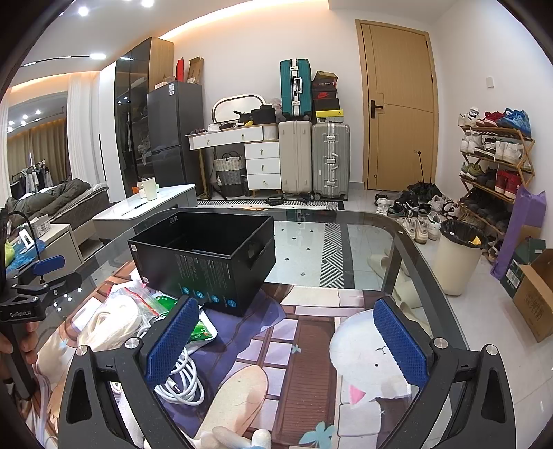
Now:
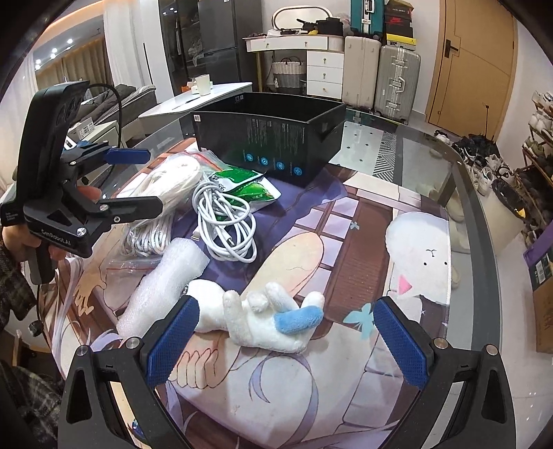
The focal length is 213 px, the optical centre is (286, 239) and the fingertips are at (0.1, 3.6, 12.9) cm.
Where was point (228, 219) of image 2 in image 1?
[170, 370]
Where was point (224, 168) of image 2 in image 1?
[161, 309]
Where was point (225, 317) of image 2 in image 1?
out of view
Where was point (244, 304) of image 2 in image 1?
[198, 445]
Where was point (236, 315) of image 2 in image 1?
out of view
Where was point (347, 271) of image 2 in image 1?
[294, 397]
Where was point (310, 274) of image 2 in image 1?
[258, 406]
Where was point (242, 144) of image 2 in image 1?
[177, 278]
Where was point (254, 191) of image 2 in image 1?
[193, 331]
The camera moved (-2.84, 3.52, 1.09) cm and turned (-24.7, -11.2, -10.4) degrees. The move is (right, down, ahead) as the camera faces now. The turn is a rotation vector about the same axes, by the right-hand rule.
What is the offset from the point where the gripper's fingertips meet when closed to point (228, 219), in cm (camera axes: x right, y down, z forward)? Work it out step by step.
In image 1: (170, 370)
Lens distortion: too large to triangulate
Depth by eye ~ 17.1 cm
Right of the camera = (x - centre x) * depth / focal length = (228 - 286) * 17.1 / 213 = -4.7 cm
Down from the camera = (y - centre y) * depth / focal length = (219 - 239) * 17.1 / 213 = -1.6 cm
Offset = (right, down, depth) - fingertips = (-4.7, -1.6, 17.1) - (0.1, 3.6, 12.9) = (-4.8, -5.2, 4.2) cm
Would closing now pinch that exact spot? no
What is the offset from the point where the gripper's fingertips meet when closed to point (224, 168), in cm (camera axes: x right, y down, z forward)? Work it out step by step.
In image 1: (161, 309)
Lens distortion: too large to triangulate
Depth by eye ~ 24.3 cm
Right of the camera ~ -7.7 cm
Down from the camera ~ -8.7 cm
Offset = (right, down, depth) - fingertips = (-7.7, -8.7, 24.3) - (0.1, 3.6, 12.9) = (-7.8, -12.3, 11.4) cm
Would closing now pinch that exact spot? no
